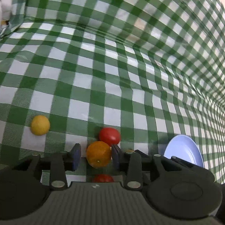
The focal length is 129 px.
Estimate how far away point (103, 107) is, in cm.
22.7
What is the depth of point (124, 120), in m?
0.235
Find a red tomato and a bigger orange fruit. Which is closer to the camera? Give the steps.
Red tomato: pixel (110, 136), depth ≈ 19.0 cm
Bigger orange fruit: pixel (98, 153), depth ≈ 15.0 cm
Depths: 15.0 < 19.0
Answer: bigger orange fruit
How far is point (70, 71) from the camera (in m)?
0.230
